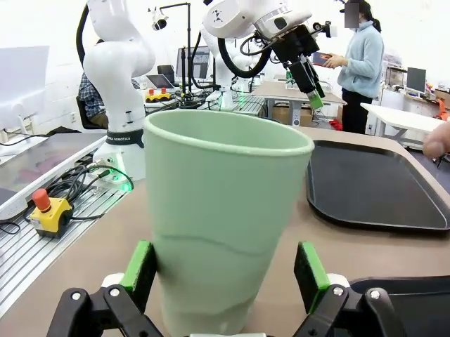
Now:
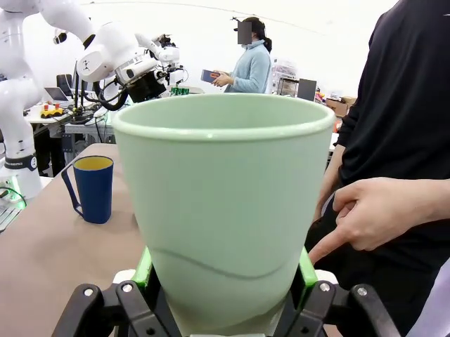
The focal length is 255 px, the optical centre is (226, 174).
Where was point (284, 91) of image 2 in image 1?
[392, 81]
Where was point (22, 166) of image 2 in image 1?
[129, 141]
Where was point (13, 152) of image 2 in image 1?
[117, 125]
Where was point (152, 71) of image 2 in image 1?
[304, 24]
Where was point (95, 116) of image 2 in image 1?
[208, 101]
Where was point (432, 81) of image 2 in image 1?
out of view
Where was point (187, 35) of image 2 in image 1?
hidden
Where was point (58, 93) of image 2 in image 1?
[162, 80]
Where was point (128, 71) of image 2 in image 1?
[277, 20]
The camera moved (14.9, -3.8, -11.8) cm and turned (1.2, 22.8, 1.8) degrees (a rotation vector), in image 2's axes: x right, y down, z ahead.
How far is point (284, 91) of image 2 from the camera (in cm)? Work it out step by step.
Match in image 1: (392, 81)
Lens distortion: too large to triangulate
Depth by eye ≈ 473.6 cm
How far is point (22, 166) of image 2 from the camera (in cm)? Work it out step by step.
Match in image 1: (129, 141)
Lens distortion: too large to triangulate
Depth by eye ≈ 61.7 cm
